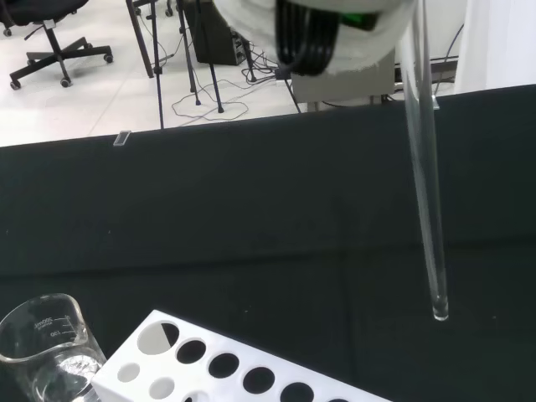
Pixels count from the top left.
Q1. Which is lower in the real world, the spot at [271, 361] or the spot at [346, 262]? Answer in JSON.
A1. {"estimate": "spot at [346, 262]"}

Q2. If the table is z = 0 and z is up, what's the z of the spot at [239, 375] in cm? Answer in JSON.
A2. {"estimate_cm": 8.9}

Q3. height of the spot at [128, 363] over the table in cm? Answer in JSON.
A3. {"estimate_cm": 8.8}

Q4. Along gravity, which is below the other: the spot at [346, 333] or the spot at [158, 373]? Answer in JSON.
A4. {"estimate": "spot at [346, 333]"}

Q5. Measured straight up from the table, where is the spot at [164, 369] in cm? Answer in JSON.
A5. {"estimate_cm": 8.9}

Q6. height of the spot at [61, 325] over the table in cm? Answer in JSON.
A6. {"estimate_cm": 6.4}

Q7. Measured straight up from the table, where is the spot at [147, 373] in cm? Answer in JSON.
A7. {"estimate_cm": 8.9}

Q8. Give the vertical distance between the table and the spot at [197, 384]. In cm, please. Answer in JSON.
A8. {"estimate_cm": 8.9}

